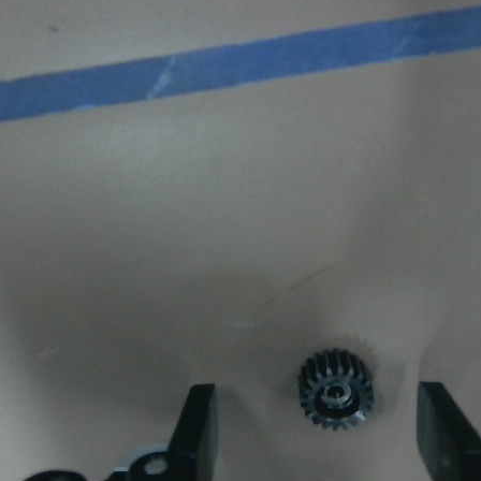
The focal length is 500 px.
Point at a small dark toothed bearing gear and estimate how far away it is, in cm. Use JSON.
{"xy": [336, 393], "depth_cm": 15.2}
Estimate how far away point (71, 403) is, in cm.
15.9
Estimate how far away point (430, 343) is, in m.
0.152
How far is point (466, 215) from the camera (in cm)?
14.0
